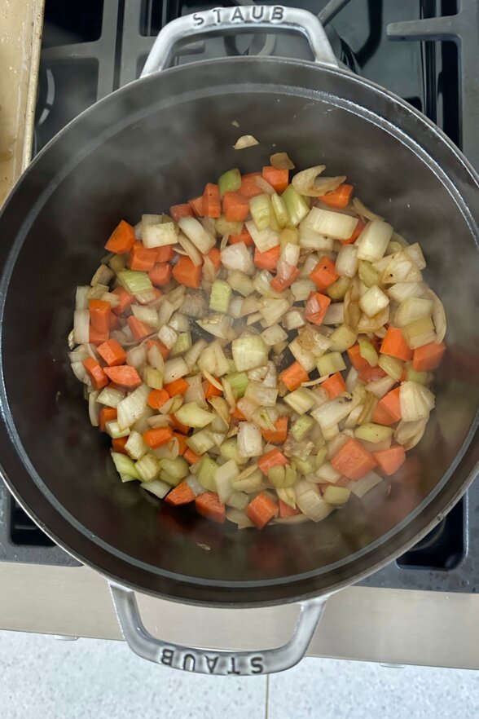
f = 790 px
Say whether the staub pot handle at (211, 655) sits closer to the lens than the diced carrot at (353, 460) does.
yes
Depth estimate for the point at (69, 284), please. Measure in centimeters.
50.3 cm
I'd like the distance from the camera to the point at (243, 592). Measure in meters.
0.435 m
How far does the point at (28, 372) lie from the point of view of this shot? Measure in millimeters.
472 mm
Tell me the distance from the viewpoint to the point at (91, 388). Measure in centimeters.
51.3 cm
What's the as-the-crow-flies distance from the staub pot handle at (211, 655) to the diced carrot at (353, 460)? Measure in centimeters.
14.3 cm
